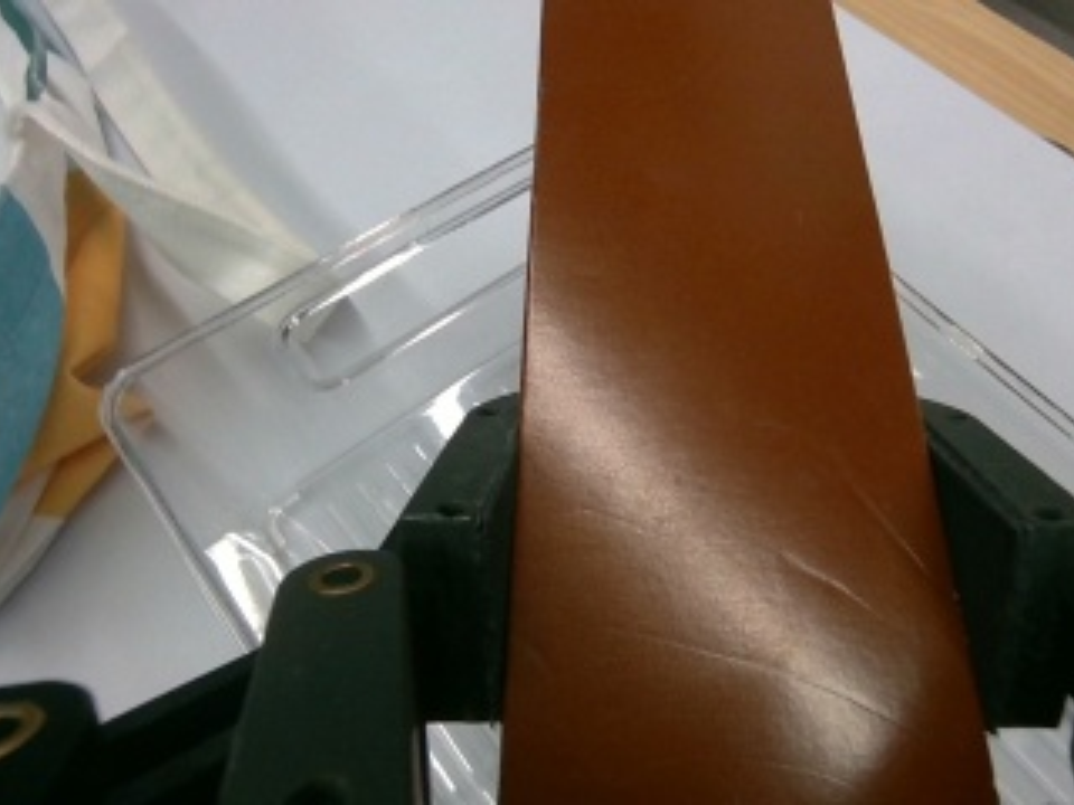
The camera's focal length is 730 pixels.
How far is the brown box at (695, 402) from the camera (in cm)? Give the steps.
True size ≈ 4.6 cm
Opposite edges: (525, 402), (917, 402)
Size in pixels = 917 − 525 = 392 px
Depth = focal length × true size ÷ size in pixels = 730 × 4.6 ÷ 392 = 8.6 cm
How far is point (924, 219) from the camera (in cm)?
28.2
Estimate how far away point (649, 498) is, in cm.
8.0
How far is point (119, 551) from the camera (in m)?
0.207
